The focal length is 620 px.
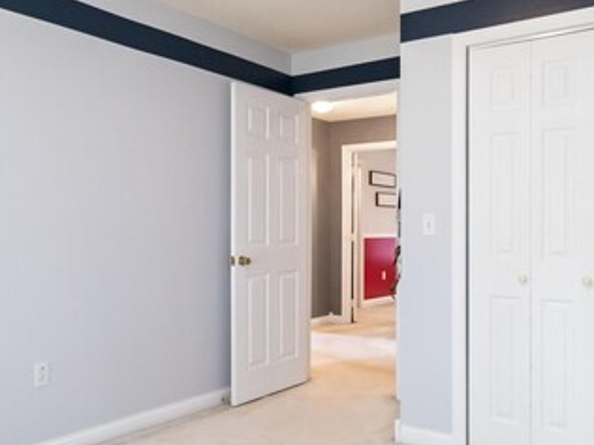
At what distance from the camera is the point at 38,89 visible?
300cm

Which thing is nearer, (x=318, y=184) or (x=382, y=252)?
(x=318, y=184)

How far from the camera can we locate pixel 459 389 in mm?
2996

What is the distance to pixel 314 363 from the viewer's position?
5.14 metres

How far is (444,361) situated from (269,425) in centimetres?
108

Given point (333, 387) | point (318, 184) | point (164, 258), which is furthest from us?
point (318, 184)

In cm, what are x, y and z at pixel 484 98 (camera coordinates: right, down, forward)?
(90, -59, 300)

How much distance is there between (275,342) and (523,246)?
6.35 ft

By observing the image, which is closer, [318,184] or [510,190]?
[510,190]

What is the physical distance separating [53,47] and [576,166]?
8.20 ft

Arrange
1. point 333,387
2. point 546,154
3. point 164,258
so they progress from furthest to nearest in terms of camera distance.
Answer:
point 333,387, point 164,258, point 546,154

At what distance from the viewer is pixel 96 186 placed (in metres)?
3.24

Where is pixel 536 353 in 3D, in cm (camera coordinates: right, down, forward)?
(112, 61, 282)

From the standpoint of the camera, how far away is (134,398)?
11.1 ft

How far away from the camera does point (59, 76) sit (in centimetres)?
309

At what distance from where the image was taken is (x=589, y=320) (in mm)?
2676

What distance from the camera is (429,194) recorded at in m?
3.14

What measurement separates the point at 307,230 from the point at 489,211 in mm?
1759

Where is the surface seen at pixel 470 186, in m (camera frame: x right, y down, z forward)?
(0.85, -0.17, 3.02)

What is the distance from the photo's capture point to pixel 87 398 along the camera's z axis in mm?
3153

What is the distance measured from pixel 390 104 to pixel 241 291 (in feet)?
11.2

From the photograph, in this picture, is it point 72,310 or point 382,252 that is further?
point 382,252

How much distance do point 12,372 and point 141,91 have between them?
5.34 feet
